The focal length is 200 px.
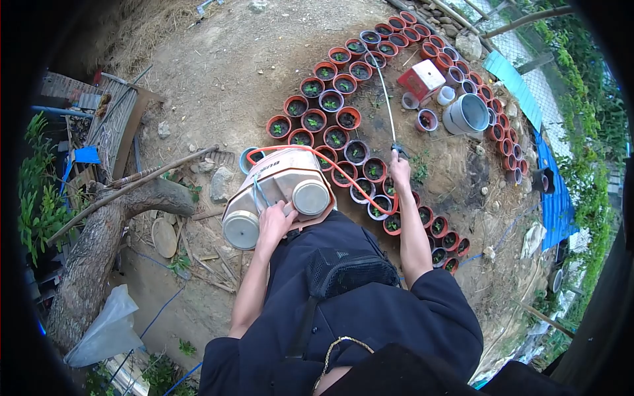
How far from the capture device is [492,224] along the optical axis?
1.544 m

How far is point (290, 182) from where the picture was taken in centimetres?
57.9

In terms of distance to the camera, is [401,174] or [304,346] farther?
[401,174]

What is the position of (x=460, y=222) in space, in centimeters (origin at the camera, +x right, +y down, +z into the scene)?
(117.3, 16.9, 152.8)

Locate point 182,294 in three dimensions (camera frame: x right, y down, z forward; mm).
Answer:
(-1287, 803, 1318)

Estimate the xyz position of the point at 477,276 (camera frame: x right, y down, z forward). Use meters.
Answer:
(1.591, 0.779, 1.635)

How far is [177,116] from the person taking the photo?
1343 millimetres

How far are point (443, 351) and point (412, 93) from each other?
5.216 ft

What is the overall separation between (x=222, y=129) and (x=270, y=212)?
1246 mm

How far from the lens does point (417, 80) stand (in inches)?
47.60

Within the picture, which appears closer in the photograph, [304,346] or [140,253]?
[304,346]

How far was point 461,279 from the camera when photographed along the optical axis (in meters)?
1.639

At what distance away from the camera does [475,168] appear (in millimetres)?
1437

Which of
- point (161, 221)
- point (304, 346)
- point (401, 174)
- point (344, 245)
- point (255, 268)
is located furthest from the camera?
point (161, 221)

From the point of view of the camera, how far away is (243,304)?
15.87 inches

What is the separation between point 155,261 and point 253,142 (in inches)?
58.71

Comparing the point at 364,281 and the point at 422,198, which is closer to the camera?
the point at 364,281

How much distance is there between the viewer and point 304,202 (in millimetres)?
581

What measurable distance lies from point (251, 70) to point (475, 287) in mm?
3040

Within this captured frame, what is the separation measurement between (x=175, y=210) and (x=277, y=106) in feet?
3.637

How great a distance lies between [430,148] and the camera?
1.429m

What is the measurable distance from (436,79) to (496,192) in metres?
1.217

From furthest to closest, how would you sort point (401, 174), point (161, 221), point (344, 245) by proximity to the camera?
point (161, 221) → point (401, 174) → point (344, 245)
